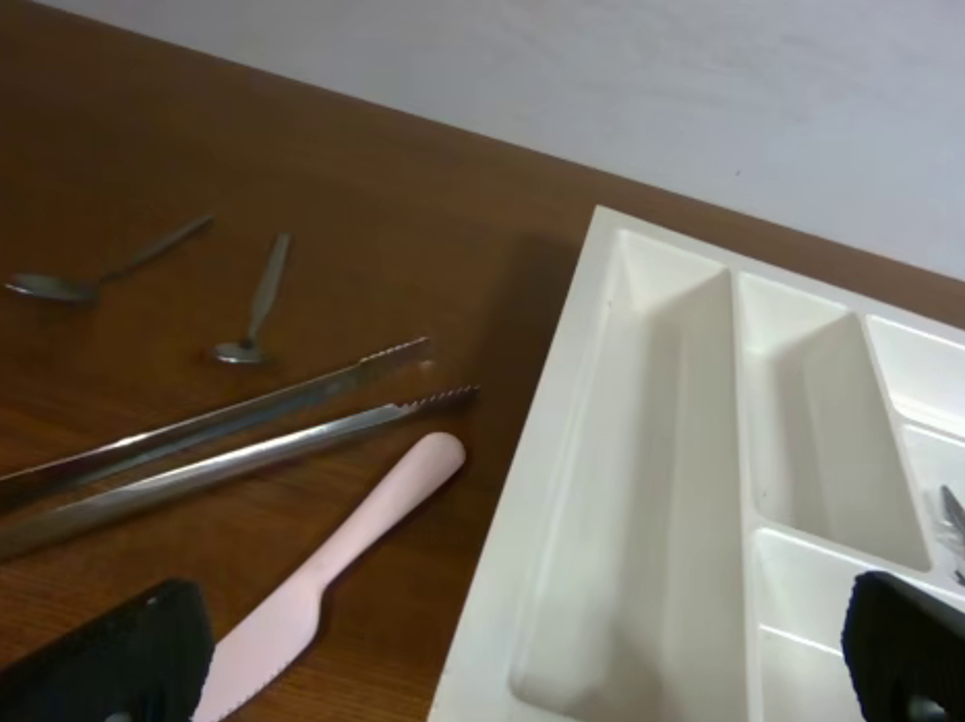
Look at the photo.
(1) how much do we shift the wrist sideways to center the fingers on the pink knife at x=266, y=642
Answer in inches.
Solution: Left 3.5in.
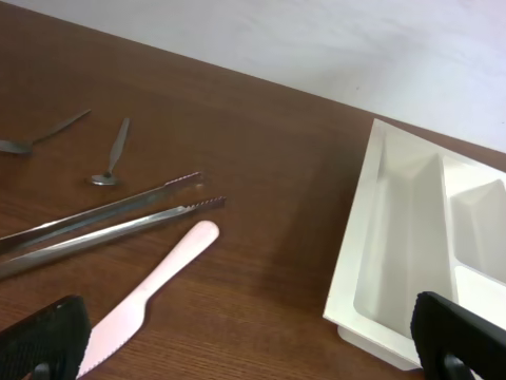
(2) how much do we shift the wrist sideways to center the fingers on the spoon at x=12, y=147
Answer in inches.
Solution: Left 9.0in.
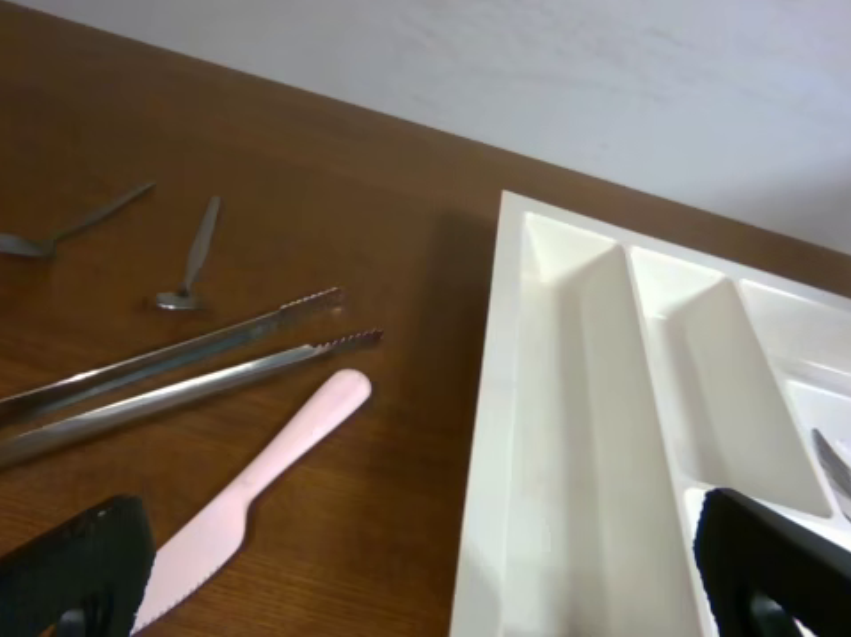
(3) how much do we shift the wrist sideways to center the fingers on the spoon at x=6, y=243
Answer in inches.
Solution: Left 9.3in.
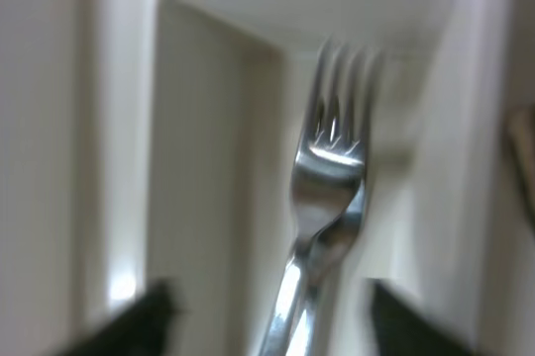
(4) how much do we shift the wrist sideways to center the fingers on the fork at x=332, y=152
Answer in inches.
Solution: Right 1.0in.
